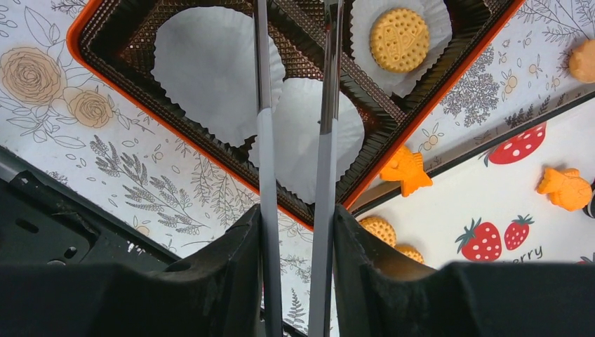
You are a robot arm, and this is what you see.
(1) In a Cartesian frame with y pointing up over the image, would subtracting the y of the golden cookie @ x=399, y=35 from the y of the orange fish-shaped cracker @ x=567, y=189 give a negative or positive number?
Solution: negative
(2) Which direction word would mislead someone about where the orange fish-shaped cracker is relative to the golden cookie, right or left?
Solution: left
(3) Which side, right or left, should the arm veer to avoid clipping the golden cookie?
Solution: left
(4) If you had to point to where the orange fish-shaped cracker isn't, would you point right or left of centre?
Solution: left
